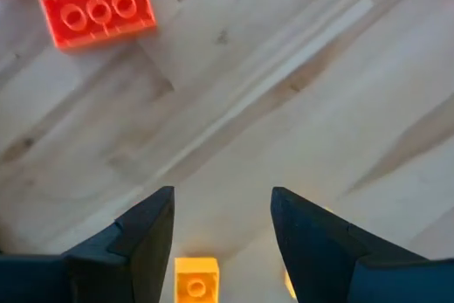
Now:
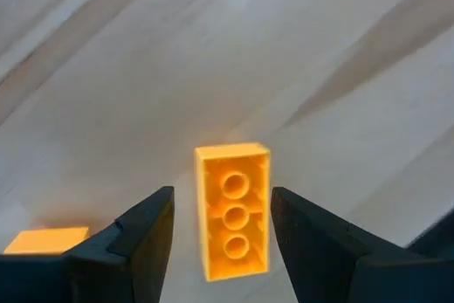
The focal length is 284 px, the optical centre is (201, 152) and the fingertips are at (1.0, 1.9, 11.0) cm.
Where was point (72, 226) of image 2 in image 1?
[205, 256]
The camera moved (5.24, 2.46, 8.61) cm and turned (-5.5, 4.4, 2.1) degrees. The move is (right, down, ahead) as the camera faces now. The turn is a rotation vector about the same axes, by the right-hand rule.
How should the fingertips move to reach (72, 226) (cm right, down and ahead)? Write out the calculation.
In image 1: (205, 256)
Lens distortion: small
Corrected for the turn = (205, 256) rotated by (5.5, -4.4, -2.1) degrees = (187, 226)
Shift in x = 187 - 72 = 115 px
Pixels from centre = 187 - 201 = -14 px
Depth = (focal length * move right - pixels from centre * move ahead) / shift = (284 * 5.24 - (-14) * 8.61) / 115 = (1488.16 - (-120.54)) / 115 = 1608.7 / 115 = 14.0 cm
Right of the camera = (x - centre x) * depth / focal length = (72 - 201) * 14.0 / 284 = -6.4 cm
Down from the camera = (y - centre y) * depth / focal length = (226 - 152) * 14.0 / 284 = 3.6 cm
Offset = (right, down, depth) - fingertips = (-6.4, 3.6, 14.0) - (1.0, 1.9, 11.0) = (-7.4, 1.7, 3.0) cm
Is that point where the fingertips would close? no
